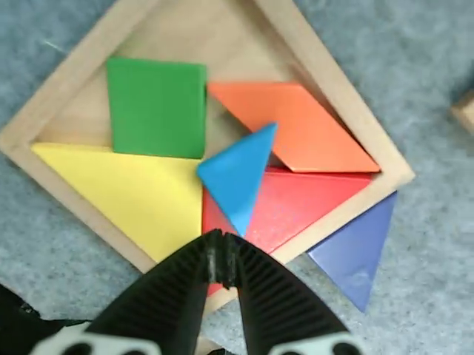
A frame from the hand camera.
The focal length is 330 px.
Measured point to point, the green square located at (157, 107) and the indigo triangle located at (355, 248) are 10.3 cm apart.
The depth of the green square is 12.4 cm.
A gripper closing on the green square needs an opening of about 3.6 cm.
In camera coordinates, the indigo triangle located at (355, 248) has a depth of 14.8 cm.
